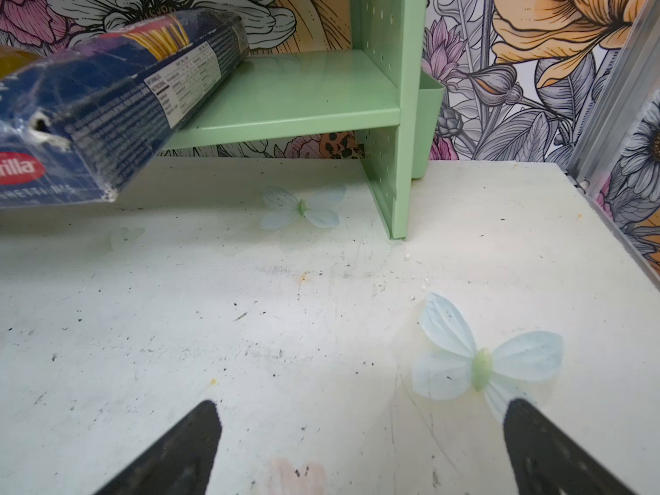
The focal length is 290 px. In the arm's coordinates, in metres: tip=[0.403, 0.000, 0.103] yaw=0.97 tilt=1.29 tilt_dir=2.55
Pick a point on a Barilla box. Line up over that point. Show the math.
Barilla box: pixel (58, 131)
Where the gripper would land: (363, 488)
Gap right in the picture ≈ -0.108 m
Gap up in the picture ≈ 0.071 m
Picture right, in the arm's axes = (cos(yaw), sin(yaw)) = (cos(0.97), sin(0.97)) = (0.565, 0.825)
Picture up, in the arm's axes = (-sin(yaw), cos(yaw)) = (-0.825, 0.565)
Move = gap right × picture right + gap up × picture up = -0.108 × (0.565, 0.825) + 0.071 × (-0.825, 0.565) = (-0.120, -0.049) m
Target = tip + move = (0.403, 0.000) + (-0.120, -0.049) = (0.283, -0.049) m
Length of the move = √((-0.120)² + (-0.049)²) = 0.130 m
Lined up before the move (within 0.02 m)? 0.130 ≥ 0.02, so no
